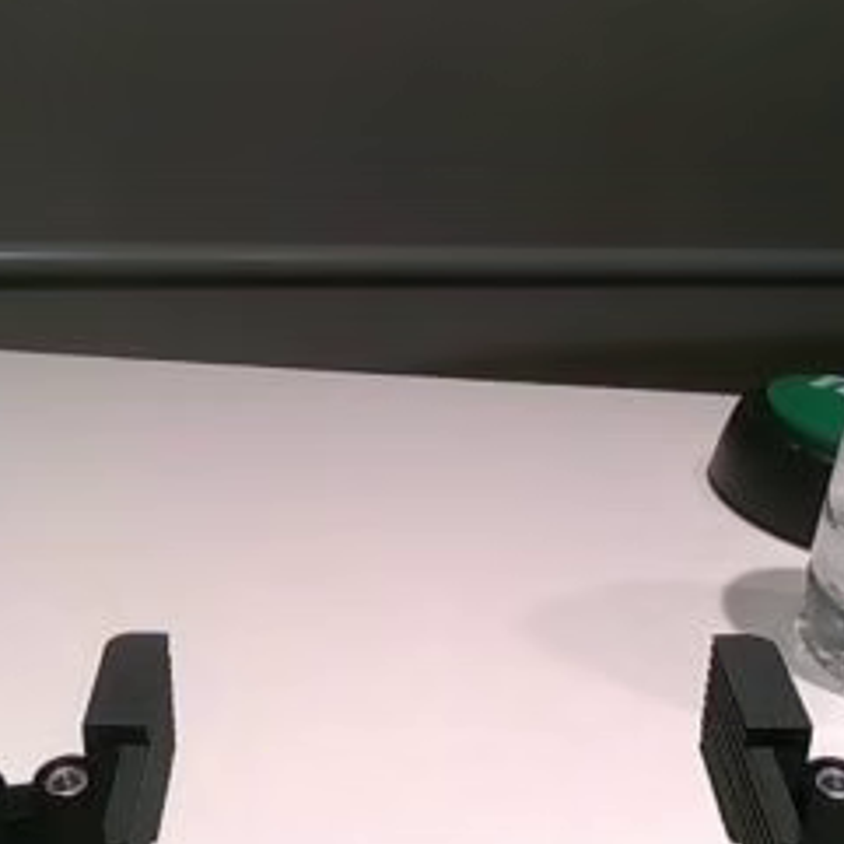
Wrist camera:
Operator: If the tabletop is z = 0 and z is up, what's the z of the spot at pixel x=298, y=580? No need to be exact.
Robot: 0 cm
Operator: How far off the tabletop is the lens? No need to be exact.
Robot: 18 cm
